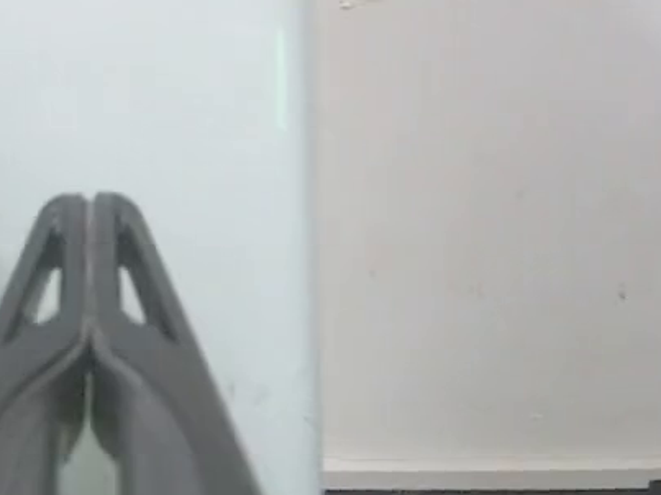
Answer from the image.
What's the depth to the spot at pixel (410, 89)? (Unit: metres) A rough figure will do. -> 0.73 m
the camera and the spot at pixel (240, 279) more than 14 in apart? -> no
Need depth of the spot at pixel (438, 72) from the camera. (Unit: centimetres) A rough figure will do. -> 73 cm
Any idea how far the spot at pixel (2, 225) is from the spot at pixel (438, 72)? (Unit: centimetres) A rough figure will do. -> 60 cm
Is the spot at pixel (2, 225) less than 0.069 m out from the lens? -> no
